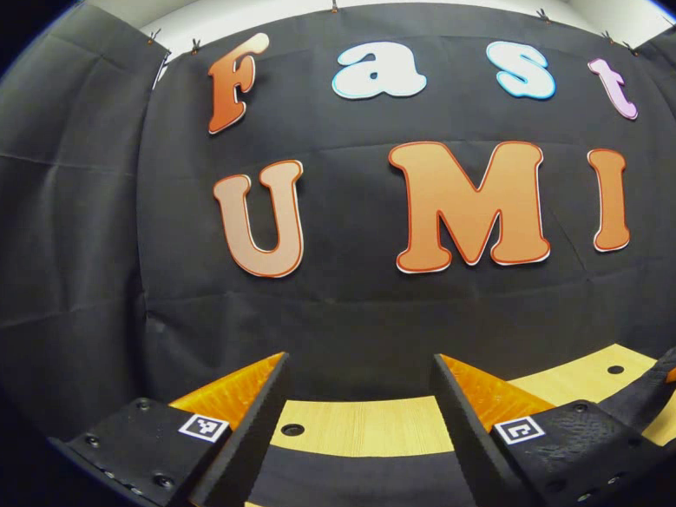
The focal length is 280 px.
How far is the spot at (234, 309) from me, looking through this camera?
about 26.2 inches
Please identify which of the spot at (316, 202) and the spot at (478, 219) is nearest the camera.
the spot at (478, 219)
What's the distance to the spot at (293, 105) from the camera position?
about 23.7 inches
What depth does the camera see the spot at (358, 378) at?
about 24.0 inches
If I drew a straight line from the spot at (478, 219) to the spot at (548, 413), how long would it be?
about 20.5 inches
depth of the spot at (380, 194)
about 22.3 inches
